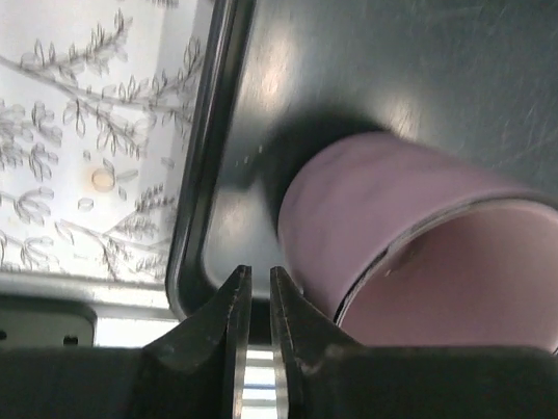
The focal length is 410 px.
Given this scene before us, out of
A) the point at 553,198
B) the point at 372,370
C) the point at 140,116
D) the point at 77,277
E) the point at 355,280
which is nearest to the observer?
the point at 372,370

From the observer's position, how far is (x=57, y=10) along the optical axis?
0.141 meters

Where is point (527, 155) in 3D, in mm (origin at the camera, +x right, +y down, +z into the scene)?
(126, -27, 207)

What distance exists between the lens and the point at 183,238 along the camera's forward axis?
0.159 meters

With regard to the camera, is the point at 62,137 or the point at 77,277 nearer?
the point at 62,137

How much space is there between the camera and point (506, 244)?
153 mm

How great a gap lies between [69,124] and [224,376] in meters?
0.128

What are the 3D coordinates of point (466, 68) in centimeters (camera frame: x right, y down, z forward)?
(8.2, -6.2, 18.1)

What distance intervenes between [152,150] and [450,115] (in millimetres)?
134

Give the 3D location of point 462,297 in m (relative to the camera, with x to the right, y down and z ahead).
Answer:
(0.078, 0.038, 0.172)

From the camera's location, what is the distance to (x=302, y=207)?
6.11 inches

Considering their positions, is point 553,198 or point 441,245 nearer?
point 441,245

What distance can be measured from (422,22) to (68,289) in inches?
7.66

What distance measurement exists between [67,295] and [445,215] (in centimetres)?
16.8

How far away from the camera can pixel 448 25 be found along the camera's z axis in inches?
6.75

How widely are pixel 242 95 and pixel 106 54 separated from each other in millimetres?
53

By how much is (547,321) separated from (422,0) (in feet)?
0.426

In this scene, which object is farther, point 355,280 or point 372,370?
point 355,280

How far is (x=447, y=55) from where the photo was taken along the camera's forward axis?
0.177 metres

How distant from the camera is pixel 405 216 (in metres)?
0.108

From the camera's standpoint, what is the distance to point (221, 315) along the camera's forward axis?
95mm

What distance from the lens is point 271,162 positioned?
17.9 centimetres

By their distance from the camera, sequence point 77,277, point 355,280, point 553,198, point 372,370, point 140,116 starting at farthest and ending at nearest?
1. point 553,198
2. point 77,277
3. point 140,116
4. point 355,280
5. point 372,370
